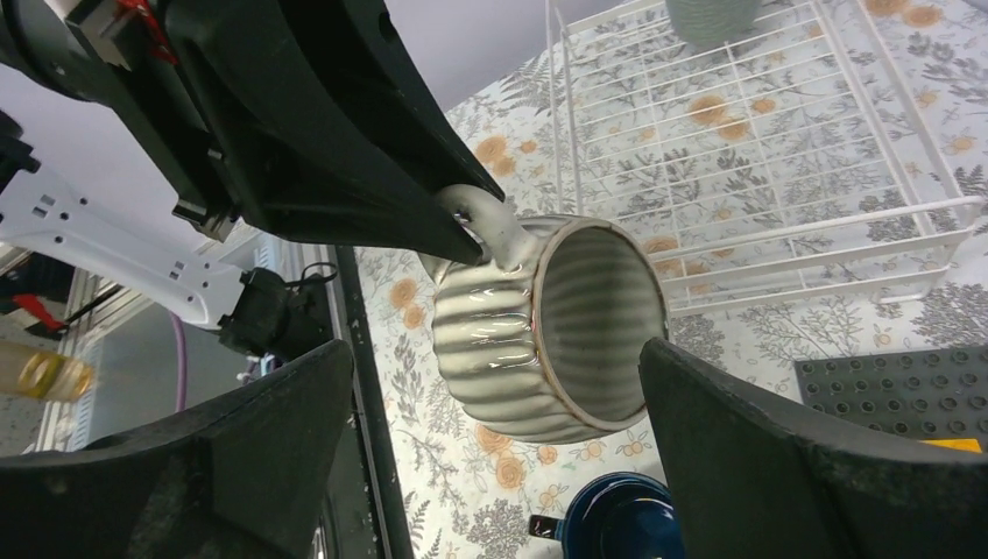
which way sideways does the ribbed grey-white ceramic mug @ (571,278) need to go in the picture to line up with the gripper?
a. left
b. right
a. left
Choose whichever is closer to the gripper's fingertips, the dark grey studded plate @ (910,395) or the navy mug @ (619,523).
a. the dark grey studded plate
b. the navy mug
b. the navy mug
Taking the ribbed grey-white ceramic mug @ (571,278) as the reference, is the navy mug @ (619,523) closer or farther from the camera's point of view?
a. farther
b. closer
a. farther
